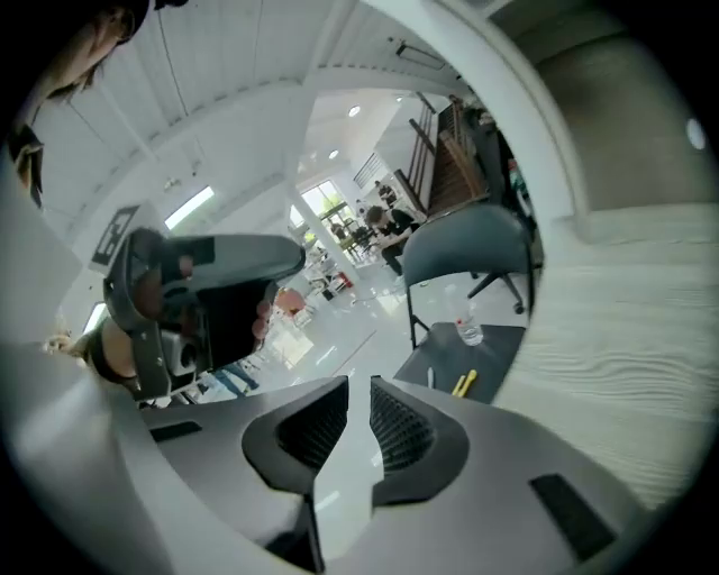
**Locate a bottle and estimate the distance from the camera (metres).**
(469,329), 0.45 m

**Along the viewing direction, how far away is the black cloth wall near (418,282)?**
I can't answer that: there isn't a black cloth wall in the photo.

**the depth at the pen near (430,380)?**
Looks like 0.48 m.

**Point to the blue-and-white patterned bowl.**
There isn't a blue-and-white patterned bowl in this view.

